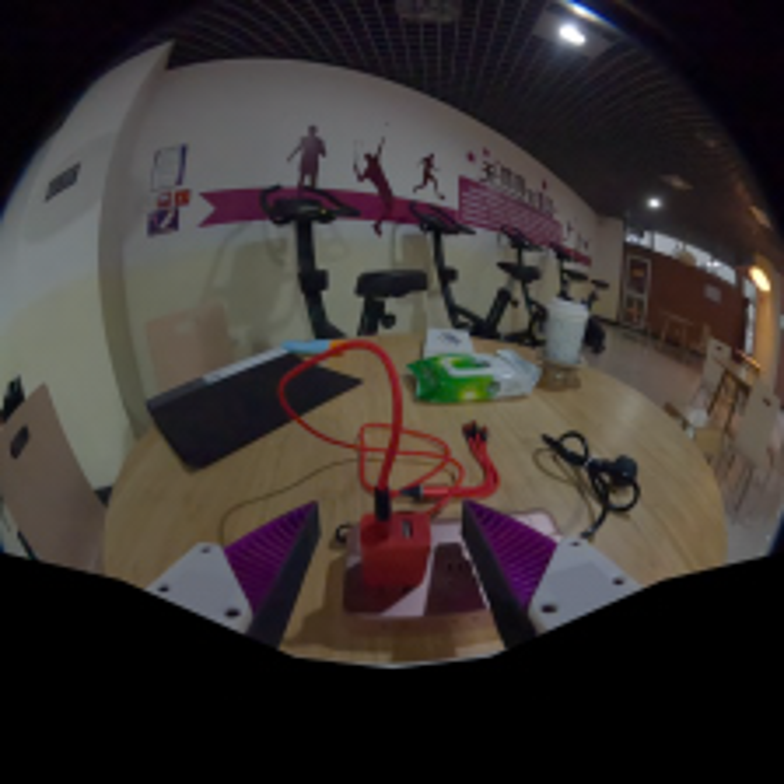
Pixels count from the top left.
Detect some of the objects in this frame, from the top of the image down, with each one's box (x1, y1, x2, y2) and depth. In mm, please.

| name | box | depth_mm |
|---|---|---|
| exercise bike | [259, 186, 427, 340] | 1304 |
| exercise bike | [410, 203, 539, 343] | 1899 |
| exercise bike | [497, 224, 546, 346] | 3116 |
| exercise bike | [550, 242, 609, 354] | 2600 |
| wooden chair | [147, 301, 234, 392] | 1027 |
| red charging cable | [276, 340, 500, 518] | 367 |
| black folder | [147, 350, 360, 469] | 379 |
| green wet wipes pack | [410, 350, 539, 402] | 463 |
| black power cable | [542, 430, 640, 539] | 276 |

